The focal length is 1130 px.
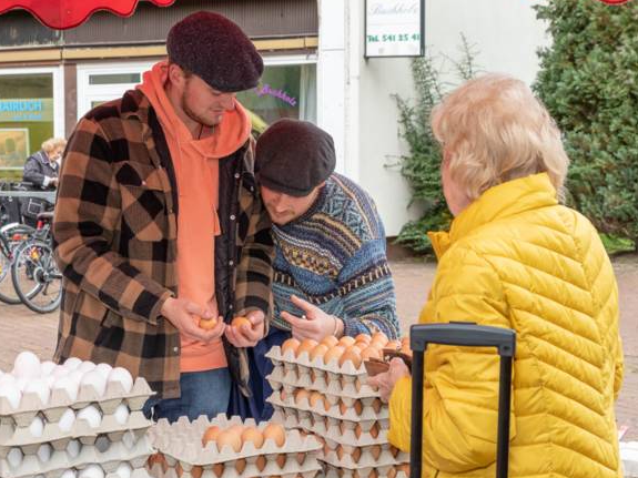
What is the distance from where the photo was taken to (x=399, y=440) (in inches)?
105

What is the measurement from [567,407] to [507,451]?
270mm

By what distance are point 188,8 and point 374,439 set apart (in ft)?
45.1

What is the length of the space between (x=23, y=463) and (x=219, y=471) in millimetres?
540

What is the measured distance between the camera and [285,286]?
12.8 feet

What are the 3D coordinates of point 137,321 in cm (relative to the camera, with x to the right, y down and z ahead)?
(-56, 25, 351)

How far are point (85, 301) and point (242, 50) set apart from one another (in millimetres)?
921

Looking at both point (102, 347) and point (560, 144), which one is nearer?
point (560, 144)

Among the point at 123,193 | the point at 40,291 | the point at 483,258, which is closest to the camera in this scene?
the point at 483,258

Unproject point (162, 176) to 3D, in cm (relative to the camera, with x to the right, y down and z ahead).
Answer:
(-49, -19, 354)

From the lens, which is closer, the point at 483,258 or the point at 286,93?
the point at 483,258

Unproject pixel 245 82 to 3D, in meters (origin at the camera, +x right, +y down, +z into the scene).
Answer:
(-0.22, -0.48, 3.45)

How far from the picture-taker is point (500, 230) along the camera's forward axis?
2479 millimetres

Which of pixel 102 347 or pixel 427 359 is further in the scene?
pixel 102 347

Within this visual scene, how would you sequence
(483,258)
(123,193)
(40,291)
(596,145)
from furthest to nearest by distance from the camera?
(596,145) > (40,291) > (123,193) > (483,258)

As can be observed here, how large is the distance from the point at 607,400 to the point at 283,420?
1.12 m

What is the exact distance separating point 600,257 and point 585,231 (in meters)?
0.08

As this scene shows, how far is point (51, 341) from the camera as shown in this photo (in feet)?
33.4

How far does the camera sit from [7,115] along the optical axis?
17.6 metres

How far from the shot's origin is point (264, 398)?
13.0 ft

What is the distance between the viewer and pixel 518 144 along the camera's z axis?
2.53 m

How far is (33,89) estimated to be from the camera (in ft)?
57.0

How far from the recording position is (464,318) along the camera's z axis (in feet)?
7.94
